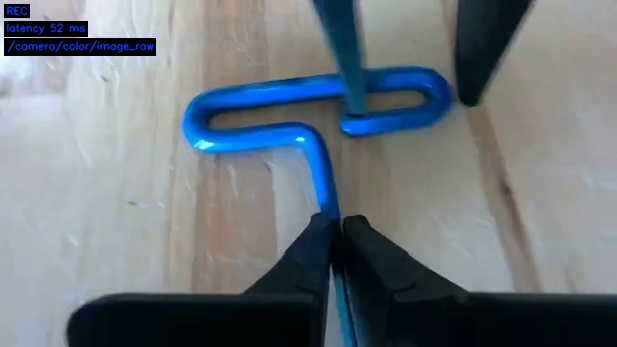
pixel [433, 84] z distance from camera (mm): 109
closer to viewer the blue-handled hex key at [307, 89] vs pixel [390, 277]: pixel [390, 277]
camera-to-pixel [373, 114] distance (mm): 107
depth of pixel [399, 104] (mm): 112
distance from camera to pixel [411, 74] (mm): 110
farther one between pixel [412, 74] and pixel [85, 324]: pixel [412, 74]
